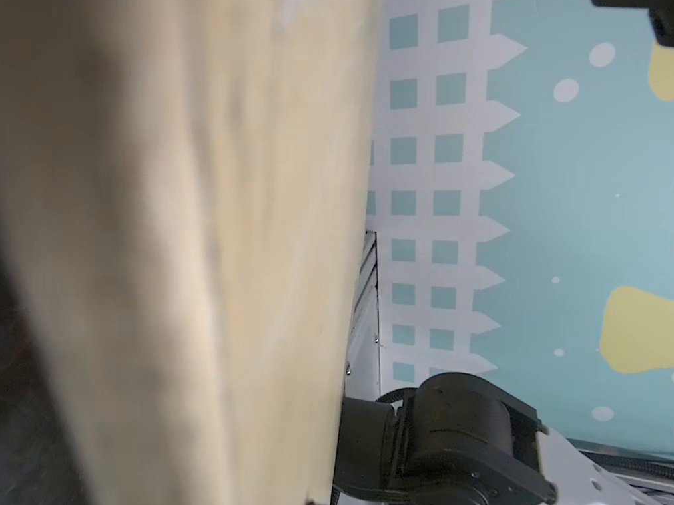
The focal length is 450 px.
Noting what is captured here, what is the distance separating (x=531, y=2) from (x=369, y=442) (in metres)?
0.410

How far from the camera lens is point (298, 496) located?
0.084m

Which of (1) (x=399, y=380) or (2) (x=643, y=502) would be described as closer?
(2) (x=643, y=502)

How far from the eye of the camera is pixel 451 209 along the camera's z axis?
0.568 metres

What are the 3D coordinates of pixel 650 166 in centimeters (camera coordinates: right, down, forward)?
(29.2, -7.6, 50.1)

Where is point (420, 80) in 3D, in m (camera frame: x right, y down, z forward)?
(0.085, -0.175, 0.525)

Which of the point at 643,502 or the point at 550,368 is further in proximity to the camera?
the point at 550,368

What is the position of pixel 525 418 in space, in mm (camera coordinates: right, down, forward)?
(117, 102, 313)

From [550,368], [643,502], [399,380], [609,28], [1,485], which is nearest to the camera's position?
[1,485]

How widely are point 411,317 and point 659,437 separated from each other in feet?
1.017

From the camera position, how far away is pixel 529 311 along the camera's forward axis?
23.26 inches

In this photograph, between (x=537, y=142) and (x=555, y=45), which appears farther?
(x=537, y=142)

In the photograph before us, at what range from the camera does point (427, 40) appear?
509 mm

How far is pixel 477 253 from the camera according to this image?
0.581m

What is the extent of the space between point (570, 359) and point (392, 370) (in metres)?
0.218

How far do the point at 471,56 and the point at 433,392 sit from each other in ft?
1.124

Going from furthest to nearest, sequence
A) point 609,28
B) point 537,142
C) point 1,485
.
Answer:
point 537,142 → point 609,28 → point 1,485

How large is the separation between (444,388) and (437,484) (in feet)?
0.214

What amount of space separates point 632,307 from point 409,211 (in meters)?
0.253

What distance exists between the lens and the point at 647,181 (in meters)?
0.506

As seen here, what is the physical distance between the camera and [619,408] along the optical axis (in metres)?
0.612

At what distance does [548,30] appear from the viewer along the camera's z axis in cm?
47.9

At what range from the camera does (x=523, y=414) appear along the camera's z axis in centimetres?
31.4
